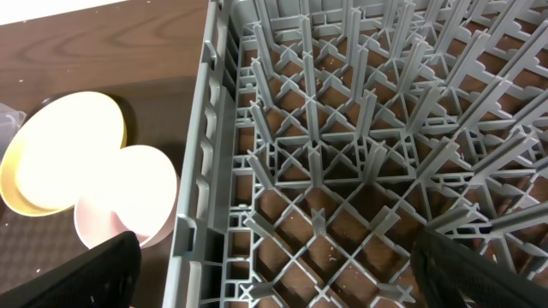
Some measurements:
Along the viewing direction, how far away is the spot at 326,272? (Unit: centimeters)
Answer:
27.2 cm
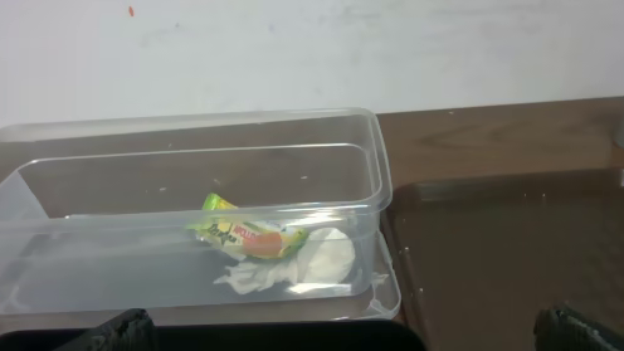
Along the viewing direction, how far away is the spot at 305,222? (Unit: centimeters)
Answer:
26.1 cm
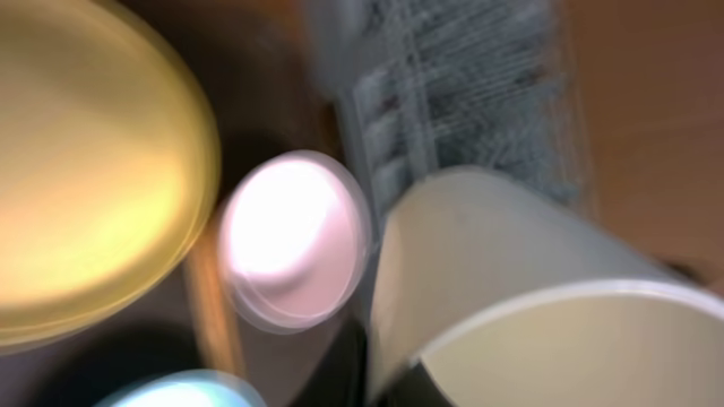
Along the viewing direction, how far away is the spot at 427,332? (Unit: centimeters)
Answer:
6.5 cm
